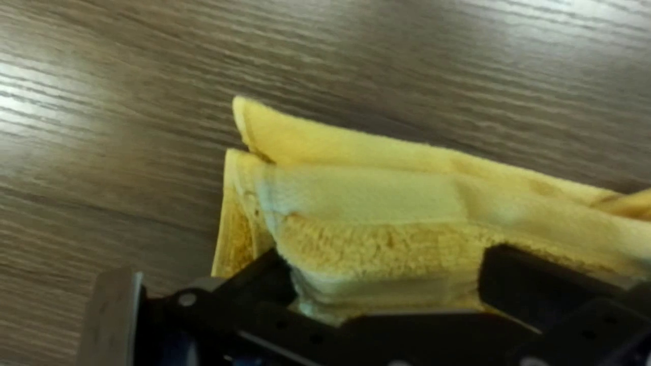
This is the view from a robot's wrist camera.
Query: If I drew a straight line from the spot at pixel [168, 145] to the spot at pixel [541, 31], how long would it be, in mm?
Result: 135 millimeters
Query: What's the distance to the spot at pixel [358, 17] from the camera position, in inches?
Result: 5 inches
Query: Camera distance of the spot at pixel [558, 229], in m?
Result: 0.12 meters
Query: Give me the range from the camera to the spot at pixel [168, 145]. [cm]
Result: 14 centimeters
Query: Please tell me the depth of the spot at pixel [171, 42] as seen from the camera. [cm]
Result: 13 centimeters
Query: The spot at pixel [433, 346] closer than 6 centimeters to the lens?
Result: No
